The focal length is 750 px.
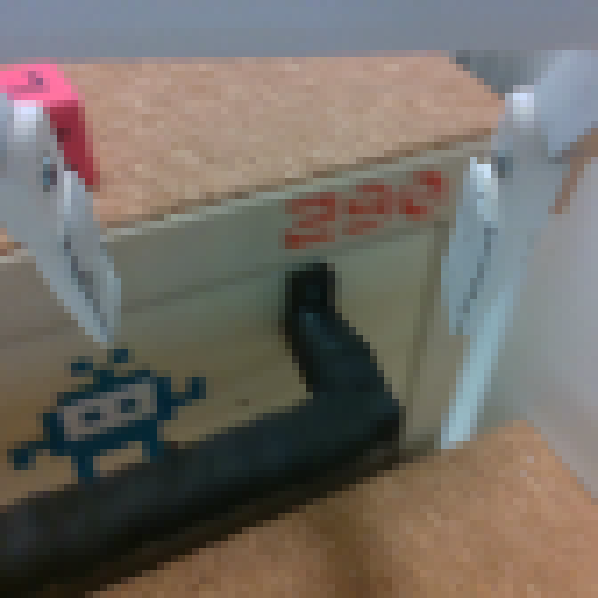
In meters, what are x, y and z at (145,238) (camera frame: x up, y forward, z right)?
(0.023, 0.278, -0.059)

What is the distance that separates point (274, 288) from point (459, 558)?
0.201 m

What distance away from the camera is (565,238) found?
1.348ft

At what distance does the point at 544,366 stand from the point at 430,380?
7.5 cm

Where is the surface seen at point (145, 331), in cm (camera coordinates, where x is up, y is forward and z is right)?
(-1.3, 31.0, -6.6)

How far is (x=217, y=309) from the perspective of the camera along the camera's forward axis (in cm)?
32.1

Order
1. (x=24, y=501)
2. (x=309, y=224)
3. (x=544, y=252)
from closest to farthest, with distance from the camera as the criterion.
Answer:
(x=24, y=501) < (x=309, y=224) < (x=544, y=252)

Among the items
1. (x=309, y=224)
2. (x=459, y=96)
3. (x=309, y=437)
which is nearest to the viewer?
(x=309, y=437)

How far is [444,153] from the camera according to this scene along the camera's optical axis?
0.318 meters

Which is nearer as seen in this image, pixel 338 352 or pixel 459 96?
pixel 338 352

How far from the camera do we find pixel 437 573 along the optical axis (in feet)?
1.356

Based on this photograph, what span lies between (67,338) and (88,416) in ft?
0.166

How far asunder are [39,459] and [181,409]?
0.214 feet

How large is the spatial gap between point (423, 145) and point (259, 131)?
0.228 feet

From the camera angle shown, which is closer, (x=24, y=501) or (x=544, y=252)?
(x=24, y=501)

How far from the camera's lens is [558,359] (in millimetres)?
441

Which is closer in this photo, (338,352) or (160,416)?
(338,352)

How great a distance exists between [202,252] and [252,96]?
8.7 centimetres

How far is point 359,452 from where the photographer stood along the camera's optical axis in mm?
291

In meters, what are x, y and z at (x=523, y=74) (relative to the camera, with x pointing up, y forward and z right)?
(0.178, 0.594, 0.171)

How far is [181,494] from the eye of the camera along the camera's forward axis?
0.265 m

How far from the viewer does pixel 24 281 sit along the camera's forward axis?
0.266m

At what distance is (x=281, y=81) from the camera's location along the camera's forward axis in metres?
0.349
